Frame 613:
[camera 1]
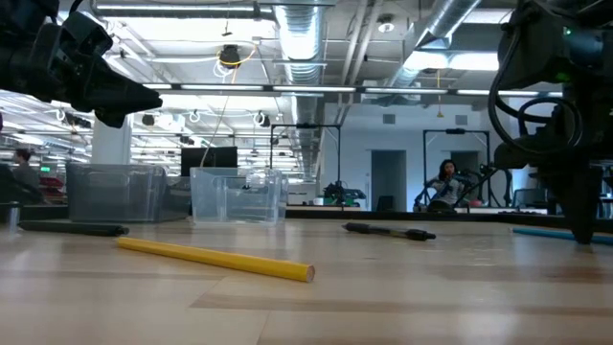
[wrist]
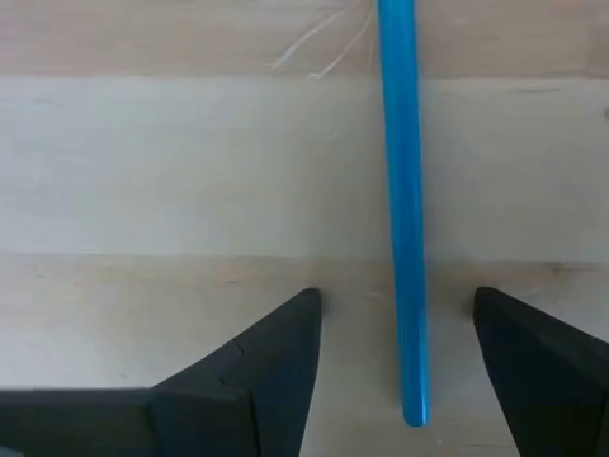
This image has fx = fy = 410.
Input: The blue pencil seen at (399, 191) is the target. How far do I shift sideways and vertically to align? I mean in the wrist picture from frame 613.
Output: Left 2 millimeters, up 32 millimeters
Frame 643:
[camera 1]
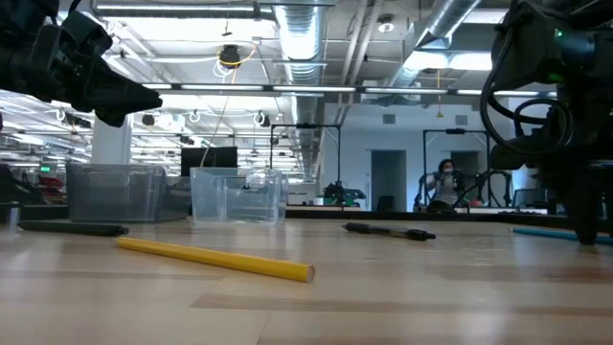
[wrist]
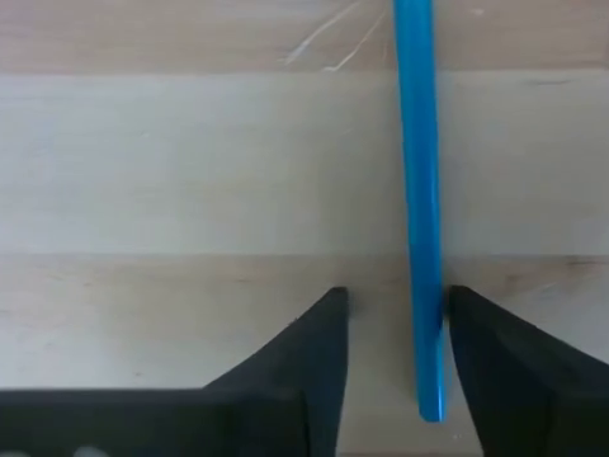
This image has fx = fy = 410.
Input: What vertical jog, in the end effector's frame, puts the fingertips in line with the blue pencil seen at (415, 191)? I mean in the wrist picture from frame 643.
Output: Up 33 millimeters
